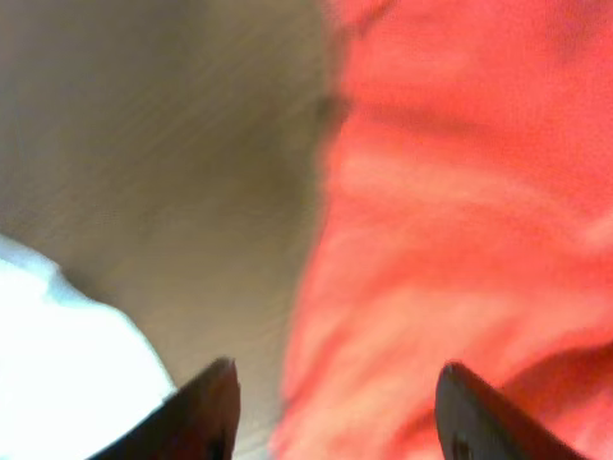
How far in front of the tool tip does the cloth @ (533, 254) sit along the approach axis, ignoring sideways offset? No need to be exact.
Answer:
0.07 m
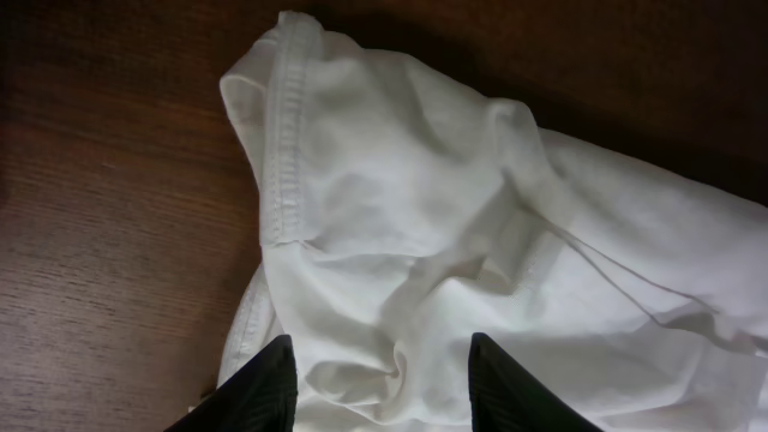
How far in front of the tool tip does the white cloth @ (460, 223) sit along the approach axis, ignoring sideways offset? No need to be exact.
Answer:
0.06 m
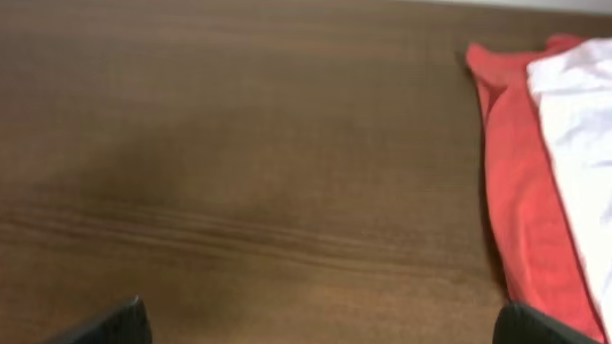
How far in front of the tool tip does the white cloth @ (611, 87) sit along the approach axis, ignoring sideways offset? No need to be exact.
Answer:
0.32 m
